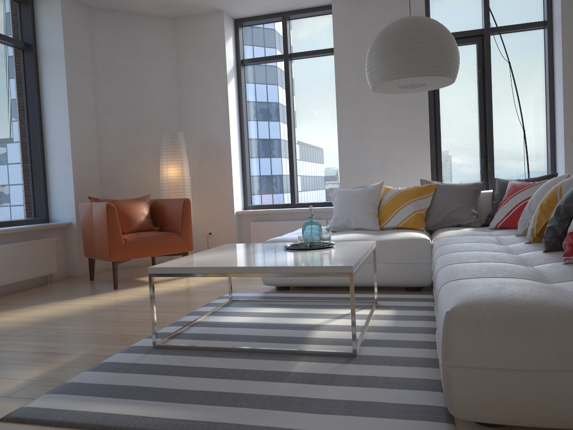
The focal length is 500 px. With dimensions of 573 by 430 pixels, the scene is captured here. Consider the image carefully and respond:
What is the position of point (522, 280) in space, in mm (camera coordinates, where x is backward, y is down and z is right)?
(-1862, 247, 885)

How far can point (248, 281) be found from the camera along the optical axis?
4.55 metres

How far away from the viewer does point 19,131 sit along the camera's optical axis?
518cm

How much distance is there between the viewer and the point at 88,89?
18.2 ft

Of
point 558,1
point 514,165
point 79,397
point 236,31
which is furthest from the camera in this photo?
point 236,31

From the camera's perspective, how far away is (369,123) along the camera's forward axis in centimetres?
552

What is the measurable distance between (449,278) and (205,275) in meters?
1.19

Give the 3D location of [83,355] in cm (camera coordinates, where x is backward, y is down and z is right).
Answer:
(-262, 74, -107)

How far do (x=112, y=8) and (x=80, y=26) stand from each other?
1.50 feet

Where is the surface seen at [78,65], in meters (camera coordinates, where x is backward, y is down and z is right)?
(-5.40, -1.62, -2.27)

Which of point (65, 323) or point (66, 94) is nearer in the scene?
point (65, 323)

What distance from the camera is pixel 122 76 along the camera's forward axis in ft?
19.0

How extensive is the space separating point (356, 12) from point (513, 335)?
15.6 feet

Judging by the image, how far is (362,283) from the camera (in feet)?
12.5

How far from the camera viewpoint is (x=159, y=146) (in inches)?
237

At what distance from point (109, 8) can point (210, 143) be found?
6.19 ft

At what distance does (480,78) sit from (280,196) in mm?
2707

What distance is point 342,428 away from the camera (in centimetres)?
165

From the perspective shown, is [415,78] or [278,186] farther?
[278,186]

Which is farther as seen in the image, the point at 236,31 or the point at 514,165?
the point at 236,31

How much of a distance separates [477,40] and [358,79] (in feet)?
4.62

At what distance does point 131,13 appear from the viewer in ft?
19.1

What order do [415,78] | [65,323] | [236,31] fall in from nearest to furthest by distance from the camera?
[415,78]
[65,323]
[236,31]
